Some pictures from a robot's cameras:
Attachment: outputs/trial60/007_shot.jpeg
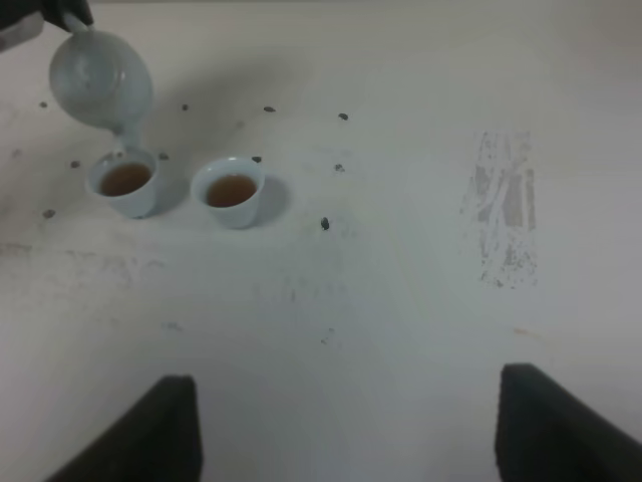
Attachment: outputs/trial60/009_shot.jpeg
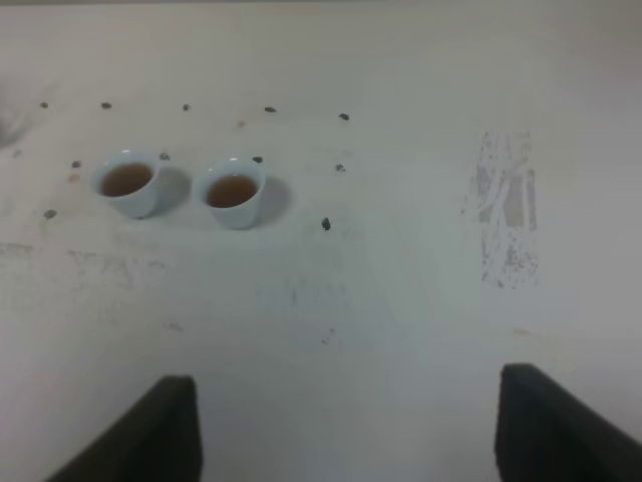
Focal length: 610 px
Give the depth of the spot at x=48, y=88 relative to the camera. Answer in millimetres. 636
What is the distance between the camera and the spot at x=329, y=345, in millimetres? 418
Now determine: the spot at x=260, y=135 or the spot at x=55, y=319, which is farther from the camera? spot at x=260, y=135
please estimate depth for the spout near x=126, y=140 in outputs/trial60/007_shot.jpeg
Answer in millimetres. 529
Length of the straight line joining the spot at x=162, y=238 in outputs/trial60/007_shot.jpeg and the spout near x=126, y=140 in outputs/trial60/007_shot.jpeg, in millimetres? 100
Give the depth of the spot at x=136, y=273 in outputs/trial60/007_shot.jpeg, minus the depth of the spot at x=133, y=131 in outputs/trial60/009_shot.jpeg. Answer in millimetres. -110
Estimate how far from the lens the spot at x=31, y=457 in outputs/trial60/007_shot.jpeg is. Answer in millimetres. 380
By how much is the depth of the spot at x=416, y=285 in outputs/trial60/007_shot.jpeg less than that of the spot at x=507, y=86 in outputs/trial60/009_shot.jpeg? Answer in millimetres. 135
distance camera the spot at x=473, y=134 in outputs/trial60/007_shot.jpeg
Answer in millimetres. 540
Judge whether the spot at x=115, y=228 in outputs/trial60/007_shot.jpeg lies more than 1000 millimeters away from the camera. no
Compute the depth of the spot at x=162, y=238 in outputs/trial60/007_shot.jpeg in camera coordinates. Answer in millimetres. 493
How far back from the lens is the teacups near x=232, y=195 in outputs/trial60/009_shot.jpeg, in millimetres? 485
